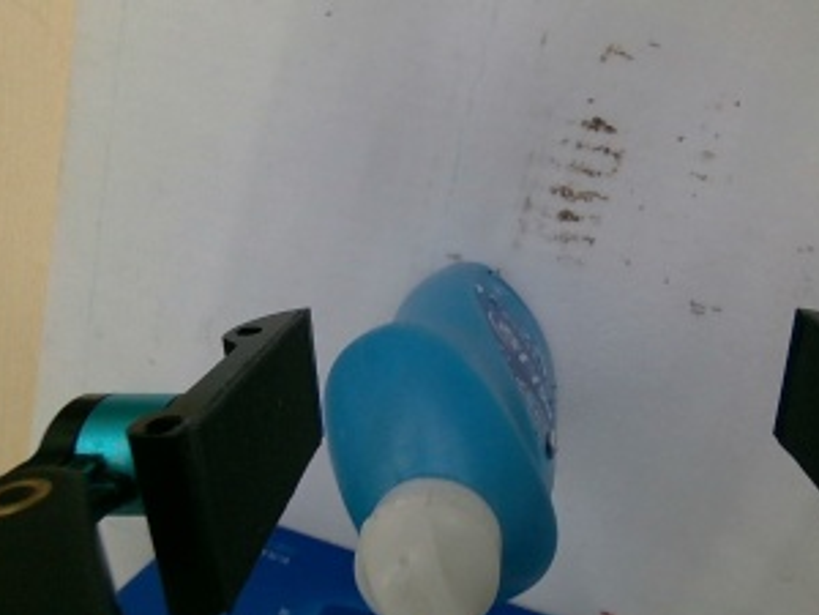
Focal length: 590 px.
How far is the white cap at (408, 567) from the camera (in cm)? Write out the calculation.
True size ≈ 3.1 cm
Opposite edges: (356, 567), (498, 567)
Size in pixels = 498 - 356 = 142 px
Depth = focal length · true size / size in pixels = 590 · 3.1 / 142 = 12.9 cm
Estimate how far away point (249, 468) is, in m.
0.081
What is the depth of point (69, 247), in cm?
32.0
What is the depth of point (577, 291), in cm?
30.6
